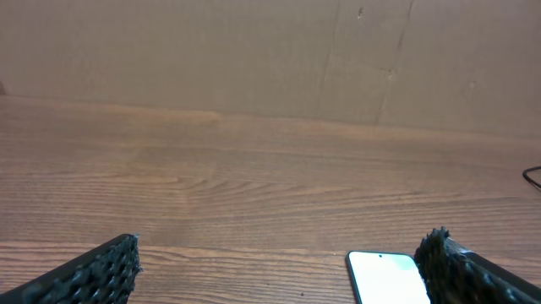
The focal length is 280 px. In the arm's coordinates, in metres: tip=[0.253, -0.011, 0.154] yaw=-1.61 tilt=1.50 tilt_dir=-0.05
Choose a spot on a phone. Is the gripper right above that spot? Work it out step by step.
Phone: pixel (387, 283)
Where the gripper would land: below the picture
Error right in the picture ≈ 0.138 m
Error up in the picture ≈ 0.106 m
Picture right, in the arm's axes = (cos(yaw), sin(yaw)) = (cos(-1.61), sin(-1.61)) = (-0.039, -0.999)
Picture up, in the arm's axes = (-sin(yaw), cos(yaw)) = (0.999, -0.039)
Move = error right · picture right + error up · picture up = 0.138 · (-0.039, -0.999) + 0.106 · (0.999, -0.039) = (0.101, -0.142) m
Goal = tip + move = (0.253, -0.011) + (0.101, -0.142) = (0.354, -0.153) m
Distance to move = √(0.101² + (-0.142)²) = 0.174 m
Lined up (within 0.02 m)? 0.174 ≥ 0.02, so no
